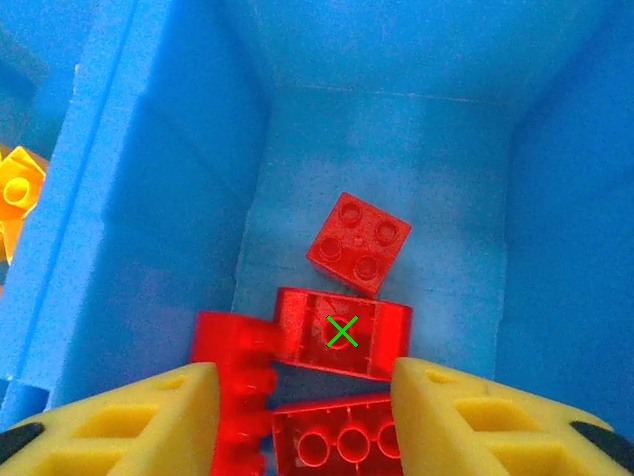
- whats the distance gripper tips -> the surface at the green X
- Distance is 7.4 cm.
